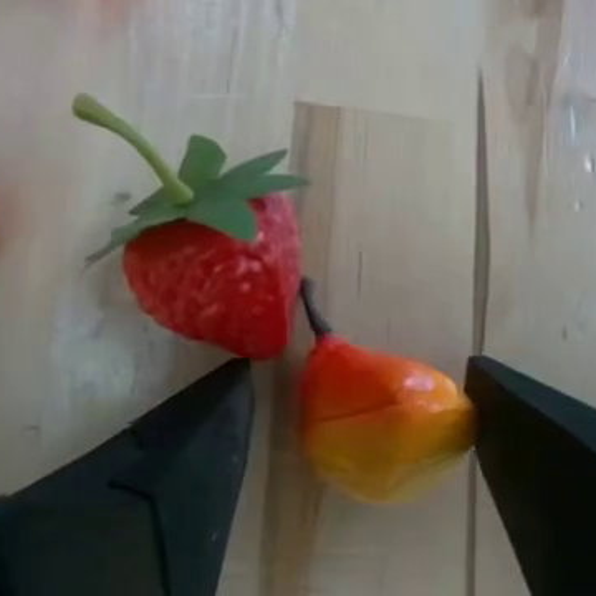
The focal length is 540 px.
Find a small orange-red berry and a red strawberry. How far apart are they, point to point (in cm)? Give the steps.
Small orange-red berry: pixel (376, 424), depth ≈ 8.9 cm
Red strawberry: pixel (209, 264), depth ≈ 8.2 cm
Difference in the image plane ≈ 3.7 cm
Depth difference = 8.9 - 8.2 = 0.7 cm
Straight-line distance = √(difference in the image plane² + depth difference²) = √(3.7² + 0.7²) = 3.8 cm
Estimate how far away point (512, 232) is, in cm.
12.3
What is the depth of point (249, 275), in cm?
8.5
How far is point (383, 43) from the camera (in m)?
0.123
